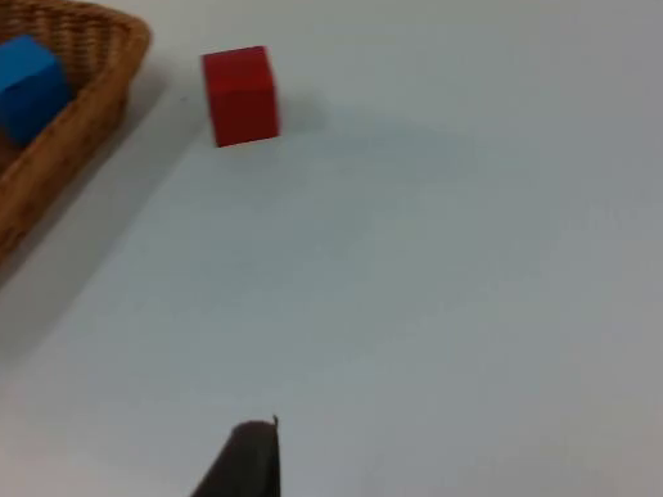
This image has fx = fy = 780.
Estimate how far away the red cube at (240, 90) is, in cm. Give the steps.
Physical size ≈ 6.6 cm
Opposite edges: (233, 51), (249, 140)
Size in pixels = √((249 − 233)² + (140 − 51)²) = 90 px
Distance = focal length × physical size ÷ size in pixels = 780 × 6.6 ÷ 90 = 57.2 cm
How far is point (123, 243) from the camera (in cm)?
52.9
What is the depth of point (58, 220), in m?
0.545
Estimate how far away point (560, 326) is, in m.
0.471
